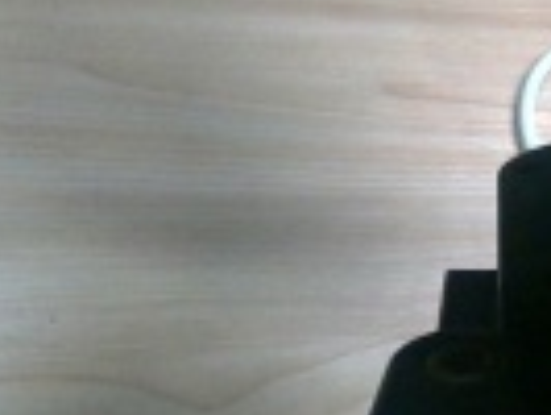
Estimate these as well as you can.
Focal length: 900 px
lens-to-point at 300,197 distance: 26.2 cm.
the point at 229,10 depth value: 30.5 cm.
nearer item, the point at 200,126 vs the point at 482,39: The point at 200,126.
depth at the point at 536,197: 9.4 cm.
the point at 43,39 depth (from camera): 28.0 cm.
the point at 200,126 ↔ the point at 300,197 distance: 3.5 cm.
